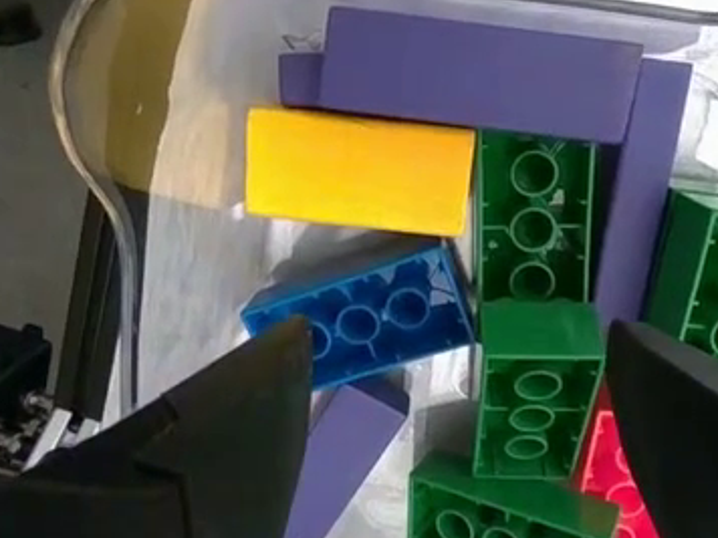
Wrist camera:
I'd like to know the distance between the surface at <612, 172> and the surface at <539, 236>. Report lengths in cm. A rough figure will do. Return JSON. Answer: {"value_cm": 3}
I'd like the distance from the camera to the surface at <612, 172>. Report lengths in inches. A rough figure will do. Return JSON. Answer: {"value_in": 7}
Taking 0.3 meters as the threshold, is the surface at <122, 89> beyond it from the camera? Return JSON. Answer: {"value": false}
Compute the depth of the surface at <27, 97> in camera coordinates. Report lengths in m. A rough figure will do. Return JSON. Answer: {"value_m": 1.01}
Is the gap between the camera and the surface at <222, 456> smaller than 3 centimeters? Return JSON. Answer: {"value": false}
